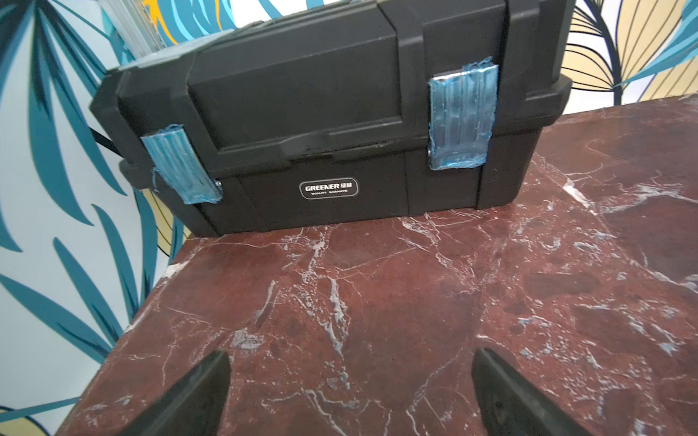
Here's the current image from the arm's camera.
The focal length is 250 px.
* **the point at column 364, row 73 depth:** 7.4 inches
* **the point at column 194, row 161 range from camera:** 9.4 inches
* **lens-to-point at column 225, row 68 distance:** 7.8 inches
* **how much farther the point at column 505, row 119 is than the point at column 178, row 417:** 5.0 inches
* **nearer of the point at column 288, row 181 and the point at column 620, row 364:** the point at column 620, row 364
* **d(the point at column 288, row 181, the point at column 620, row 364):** 11.0 inches
